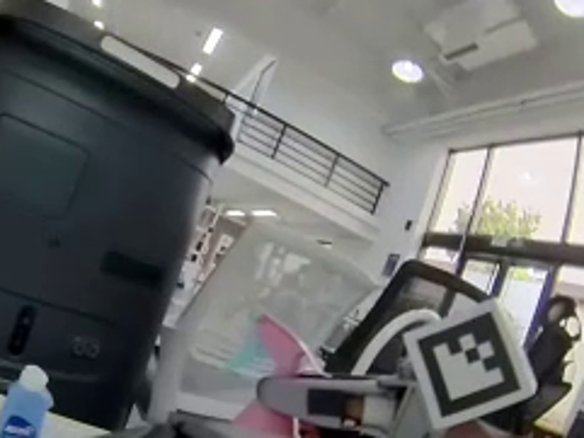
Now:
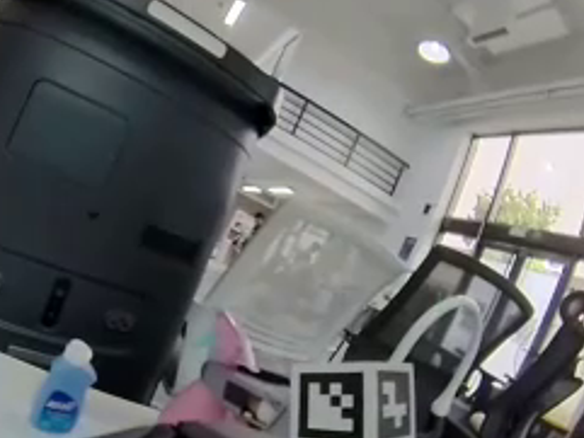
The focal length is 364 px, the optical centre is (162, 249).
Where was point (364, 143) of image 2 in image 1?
[343, 164]
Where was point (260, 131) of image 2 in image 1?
[221, 158]
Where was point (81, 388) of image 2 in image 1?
[38, 412]
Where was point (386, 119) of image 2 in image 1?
[364, 139]
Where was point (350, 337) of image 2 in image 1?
[326, 355]
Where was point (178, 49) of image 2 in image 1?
[135, 82]
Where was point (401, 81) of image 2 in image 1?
[376, 101]
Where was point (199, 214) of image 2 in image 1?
[162, 239]
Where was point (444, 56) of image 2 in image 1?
[418, 75]
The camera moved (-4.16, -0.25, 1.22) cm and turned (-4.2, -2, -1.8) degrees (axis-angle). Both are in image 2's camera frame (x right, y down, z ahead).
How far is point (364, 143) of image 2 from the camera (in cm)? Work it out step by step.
In image 1: (343, 164)
Lens distortion: too large to triangulate
Depth by eye ≈ 604.6 cm
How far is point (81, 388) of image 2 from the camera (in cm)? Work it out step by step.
In image 1: (38, 412)
Lens distortion: too large to triangulate
Depth by eye ≈ 37.5 cm
